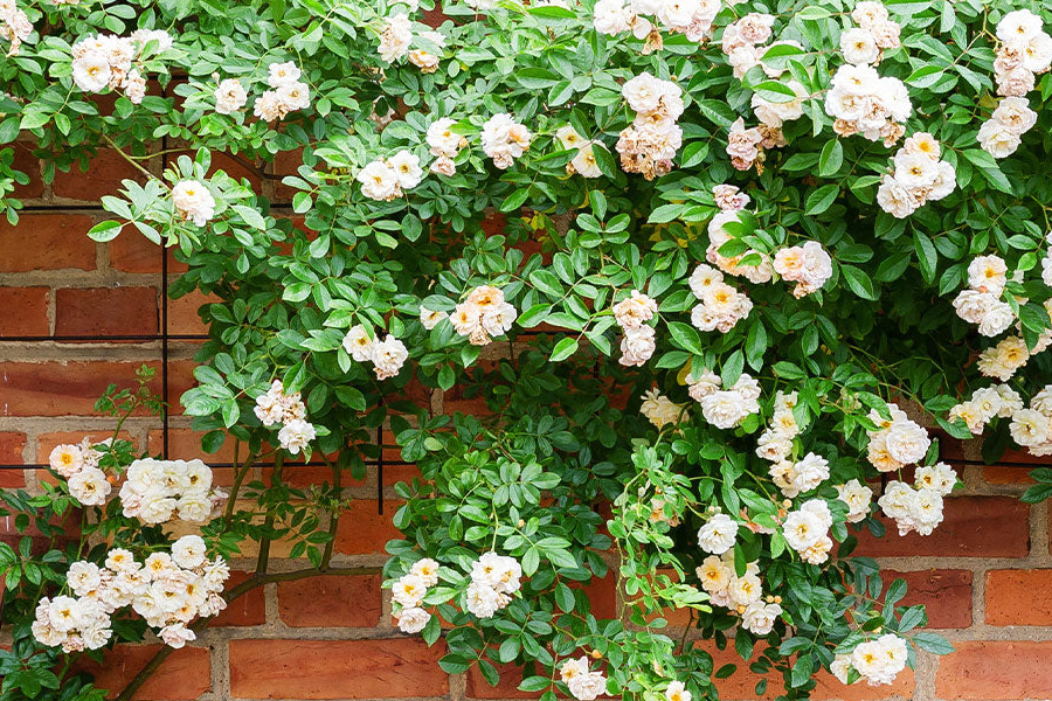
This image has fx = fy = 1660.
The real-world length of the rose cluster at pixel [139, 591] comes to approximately 0.6 feet.
